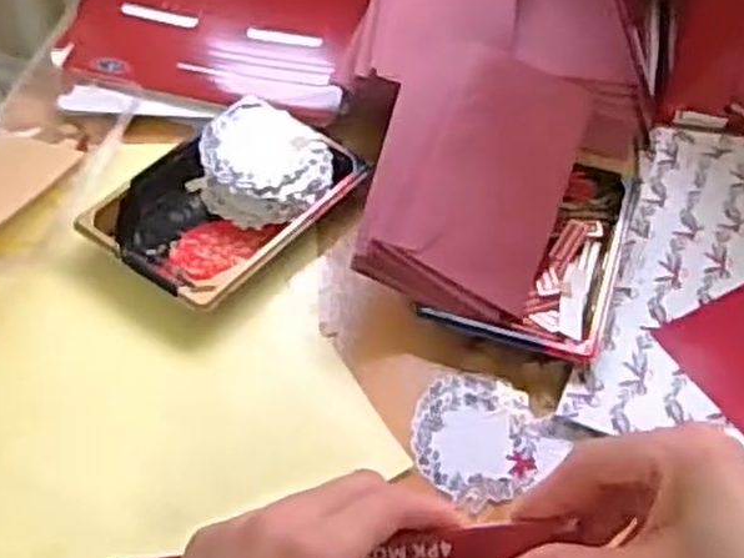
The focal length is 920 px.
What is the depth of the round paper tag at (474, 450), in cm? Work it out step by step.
Endpoints: (474, 374), (474, 511)
Actual span: about 7.7 cm
Span in the image = 511 - 374 = 137 px
Distance = focal length * actual span / span in the image = 920 * 7.7 / 137 = 51.7 cm
